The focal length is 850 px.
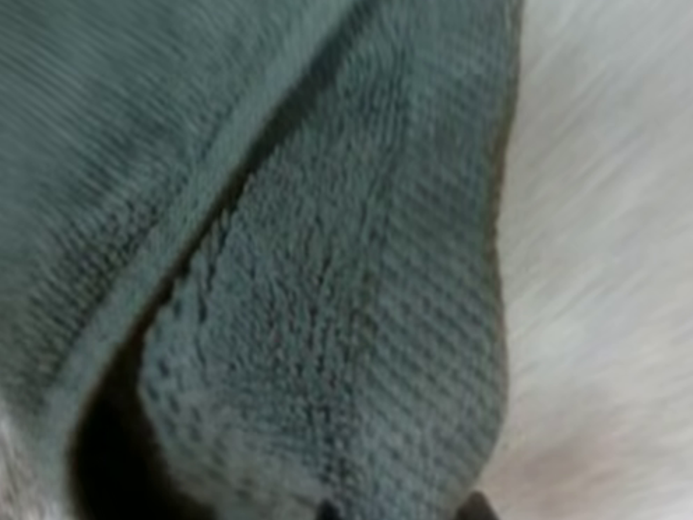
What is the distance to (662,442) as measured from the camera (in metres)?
0.222

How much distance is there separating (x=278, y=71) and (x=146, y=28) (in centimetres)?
2.3

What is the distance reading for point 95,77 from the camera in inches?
5.40

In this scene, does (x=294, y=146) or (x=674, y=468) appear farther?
(x=674, y=468)

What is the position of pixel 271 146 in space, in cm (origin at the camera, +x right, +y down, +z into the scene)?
(-1.2, -1.8, 13.4)

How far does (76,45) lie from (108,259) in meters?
0.034

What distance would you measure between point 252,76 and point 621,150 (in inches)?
4.46

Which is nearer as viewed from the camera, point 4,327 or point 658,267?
point 4,327

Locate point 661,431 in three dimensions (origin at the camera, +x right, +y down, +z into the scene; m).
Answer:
(0.082, 0.044, 0.221)

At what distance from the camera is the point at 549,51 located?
8.04 inches

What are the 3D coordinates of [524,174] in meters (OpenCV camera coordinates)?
(0.044, -0.021, 0.211)

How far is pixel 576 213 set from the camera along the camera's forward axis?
8.38 inches

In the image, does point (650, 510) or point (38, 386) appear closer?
point (38, 386)

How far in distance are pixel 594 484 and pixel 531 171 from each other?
8.3cm

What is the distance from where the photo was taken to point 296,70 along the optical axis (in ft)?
0.441

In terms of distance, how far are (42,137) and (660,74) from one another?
0.489 feet

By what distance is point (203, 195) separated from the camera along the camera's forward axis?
0.135m

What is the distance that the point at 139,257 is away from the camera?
0.136m

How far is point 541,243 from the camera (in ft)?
0.700

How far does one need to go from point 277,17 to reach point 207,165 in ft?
0.085

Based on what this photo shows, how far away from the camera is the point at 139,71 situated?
0.137m
